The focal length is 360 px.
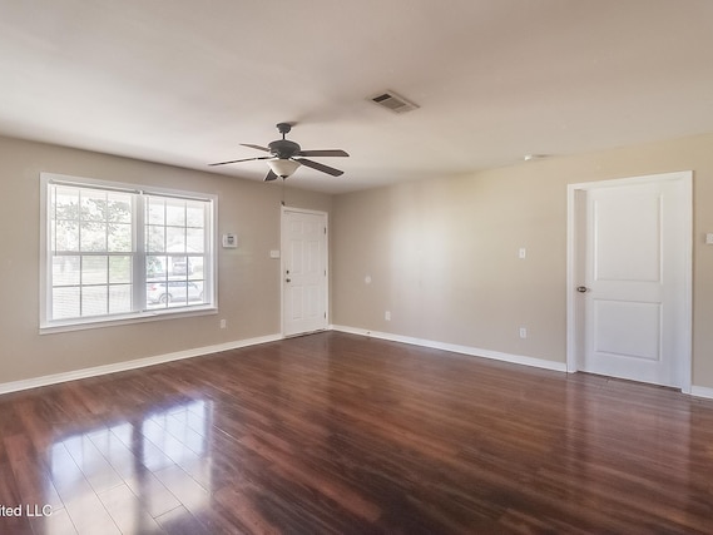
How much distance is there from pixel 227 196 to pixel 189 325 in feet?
6.06

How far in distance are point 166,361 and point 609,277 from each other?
207 inches

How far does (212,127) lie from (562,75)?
271 cm

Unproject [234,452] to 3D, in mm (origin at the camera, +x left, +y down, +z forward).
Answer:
(806, 1223, 2375)

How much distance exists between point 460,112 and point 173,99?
219 cm

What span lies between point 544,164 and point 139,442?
15.8ft

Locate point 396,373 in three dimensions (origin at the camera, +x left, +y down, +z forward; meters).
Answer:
(-0.44, 1.19, 4.10)

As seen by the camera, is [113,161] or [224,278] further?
[224,278]

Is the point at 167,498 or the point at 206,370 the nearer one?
the point at 167,498

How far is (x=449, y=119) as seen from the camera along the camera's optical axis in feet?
10.1

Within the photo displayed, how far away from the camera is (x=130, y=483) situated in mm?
2040

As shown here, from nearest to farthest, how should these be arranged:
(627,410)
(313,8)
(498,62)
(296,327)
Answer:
(313,8) < (498,62) < (627,410) < (296,327)

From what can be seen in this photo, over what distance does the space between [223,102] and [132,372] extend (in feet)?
10.4

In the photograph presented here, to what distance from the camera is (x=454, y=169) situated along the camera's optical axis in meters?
4.84

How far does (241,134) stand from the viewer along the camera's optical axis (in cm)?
337

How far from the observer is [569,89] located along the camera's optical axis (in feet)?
8.40

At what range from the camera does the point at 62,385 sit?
3.57m

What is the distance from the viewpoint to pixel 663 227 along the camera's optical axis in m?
3.75

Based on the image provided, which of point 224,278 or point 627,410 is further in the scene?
point 224,278

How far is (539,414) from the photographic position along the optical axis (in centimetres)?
306

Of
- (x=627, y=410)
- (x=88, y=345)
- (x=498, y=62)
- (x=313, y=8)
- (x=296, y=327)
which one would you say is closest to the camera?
(x=313, y=8)

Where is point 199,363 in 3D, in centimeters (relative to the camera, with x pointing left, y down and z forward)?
(193, 118, 441)

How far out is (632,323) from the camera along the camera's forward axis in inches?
156
